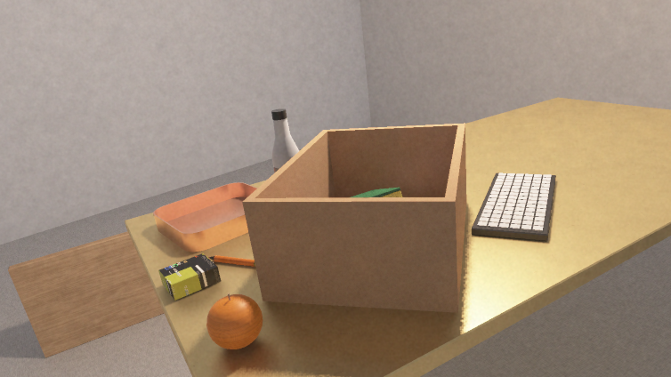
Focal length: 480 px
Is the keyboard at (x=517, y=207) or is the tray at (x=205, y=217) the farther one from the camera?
the tray

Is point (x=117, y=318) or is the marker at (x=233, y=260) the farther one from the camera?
point (x=117, y=318)

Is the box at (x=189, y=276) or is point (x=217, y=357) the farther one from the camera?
the box at (x=189, y=276)

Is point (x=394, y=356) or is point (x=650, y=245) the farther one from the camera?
point (x=650, y=245)

